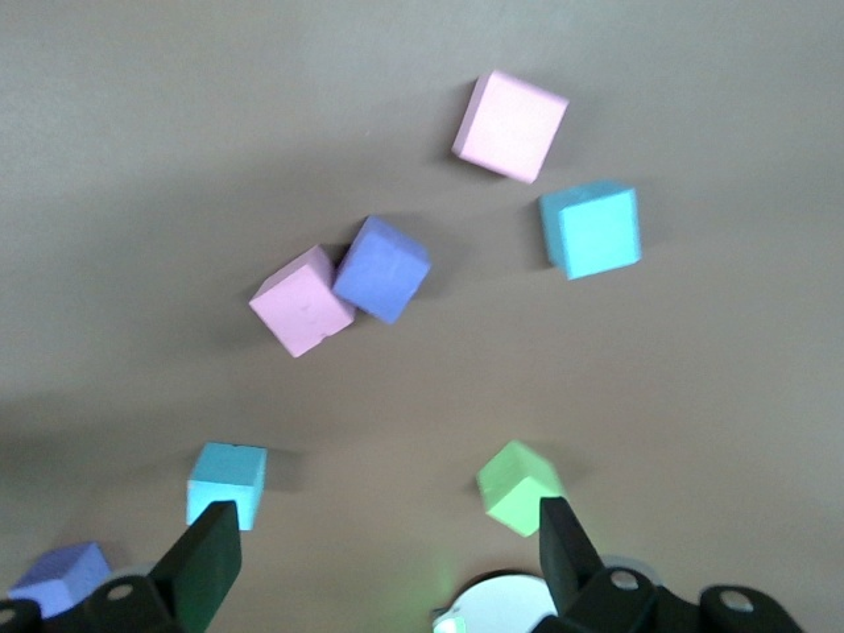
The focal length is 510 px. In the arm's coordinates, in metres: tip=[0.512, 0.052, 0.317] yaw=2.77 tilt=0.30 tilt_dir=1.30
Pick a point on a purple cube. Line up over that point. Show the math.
Purple cube: pixel (381, 268)
Where the gripper would land: (396, 257)
Error right in the picture ≈ -0.012 m
Error up in the picture ≈ -0.008 m
Picture right, in the arm's axes = (cos(yaw), sin(yaw)) = (cos(2.77), sin(2.77)) = (-0.932, 0.363)
Picture up, in the arm's axes = (-sin(yaw), cos(yaw)) = (-0.363, -0.932)
Move = error right × picture right + error up × picture up = -0.012 × (-0.932, 0.363) + (-0.008) × (-0.363, -0.932) = (0.014, 0.003) m
Goal = tip + move = (0.512, 0.052) + (0.014, 0.003) = (0.526, 0.055) m
Distance to move = √(0.014² + 0.003²) = 0.014 m
Lined up before the move (within 0.02 m)? 0.014 < 0.02, so yes
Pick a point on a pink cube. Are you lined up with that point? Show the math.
Pink cube: pixel (300, 301)
Where the gripper would land: (396, 257)
Error right in the picture ≈ -0.079 m
Error up in the picture ≈ -0.033 m
Picture right, in the arm's axes = (cos(yaw), sin(yaw)) = (cos(2.77), sin(2.77)) = (-0.932, 0.363)
Picture up, in the arm's axes = (-sin(yaw), cos(yaw)) = (-0.363, -0.932)
Move = error right × picture right + error up × picture up = -0.079 × (-0.932, 0.363) + (-0.033) × (-0.363, -0.932) = (0.086, 0.002) m
Goal = tip + move = (0.512, 0.052) + (0.086, 0.002) = (0.598, 0.054) m
Distance to move = √(0.086² + 0.002²) = 0.086 m
Lined up (within 0.02 m)? 0.086 ≥ 0.02, so no
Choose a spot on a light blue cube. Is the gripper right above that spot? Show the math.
Light blue cube: pixel (588, 228)
Where the gripper would land: (396, 257)
Error right in the picture ≈ 0.154 m
Error up in the picture ≈ 0.021 m
Picture right, in the arm's axes = (cos(yaw), sin(yaw)) = (cos(2.77), sin(2.77)) = (-0.932, 0.363)
Picture up, in the arm's axes = (-sin(yaw), cos(yaw)) = (-0.363, -0.932)
Move = error right × picture right + error up × picture up = 0.154 × (-0.932, 0.363) + 0.021 × (-0.363, -0.932) = (-0.151, 0.036) m
Goal = tip + move = (0.512, 0.052) + (-0.151, 0.036) = (0.361, 0.088) m
Distance to move = √((-0.151)² + 0.036²) = 0.155 m
Lined up (within 0.02 m)? 0.155 ≥ 0.02, so no
